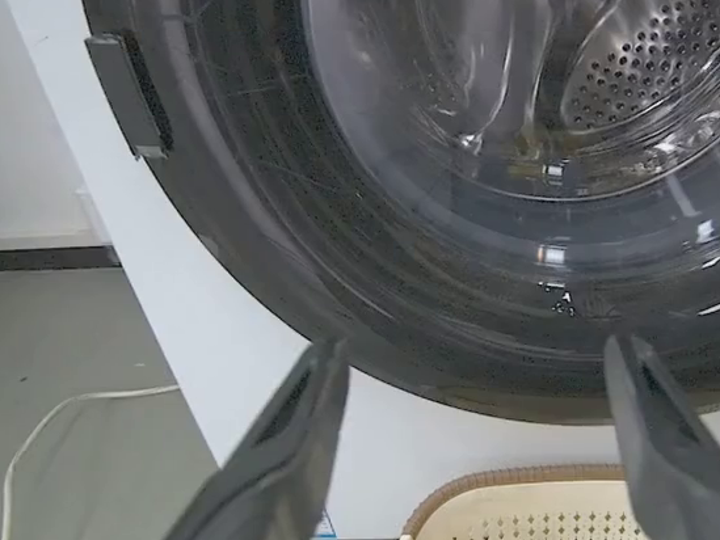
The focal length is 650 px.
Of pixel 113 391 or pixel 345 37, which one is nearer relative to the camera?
pixel 345 37

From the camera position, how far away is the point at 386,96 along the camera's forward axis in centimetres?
37.8

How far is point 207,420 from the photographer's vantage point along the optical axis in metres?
0.528

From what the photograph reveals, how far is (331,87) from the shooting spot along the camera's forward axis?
372mm

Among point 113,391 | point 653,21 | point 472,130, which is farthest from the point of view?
point 113,391

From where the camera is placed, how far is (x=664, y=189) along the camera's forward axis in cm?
38.0

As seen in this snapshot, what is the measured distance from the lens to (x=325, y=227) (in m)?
0.379

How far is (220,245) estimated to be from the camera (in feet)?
1.268

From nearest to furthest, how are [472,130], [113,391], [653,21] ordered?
[653,21] → [472,130] → [113,391]

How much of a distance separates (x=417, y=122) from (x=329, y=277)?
0.345ft

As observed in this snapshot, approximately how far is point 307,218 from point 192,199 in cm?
6.0

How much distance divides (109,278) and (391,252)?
0.911m

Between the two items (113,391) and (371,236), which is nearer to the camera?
(371,236)

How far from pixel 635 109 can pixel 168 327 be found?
343 millimetres

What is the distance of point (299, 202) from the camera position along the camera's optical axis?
1.222ft

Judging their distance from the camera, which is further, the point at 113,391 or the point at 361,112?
the point at 113,391

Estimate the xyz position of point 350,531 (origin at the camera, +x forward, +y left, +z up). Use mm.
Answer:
(591, 11, -244)

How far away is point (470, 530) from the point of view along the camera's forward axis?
0.498m

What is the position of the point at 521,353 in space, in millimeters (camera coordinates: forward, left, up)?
(386, -98, -52)

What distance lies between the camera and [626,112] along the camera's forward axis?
0.370 metres

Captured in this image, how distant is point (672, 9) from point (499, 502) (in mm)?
371

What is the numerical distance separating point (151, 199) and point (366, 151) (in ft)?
0.434

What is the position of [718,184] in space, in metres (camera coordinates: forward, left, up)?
(0.366, -0.218, 0.054)
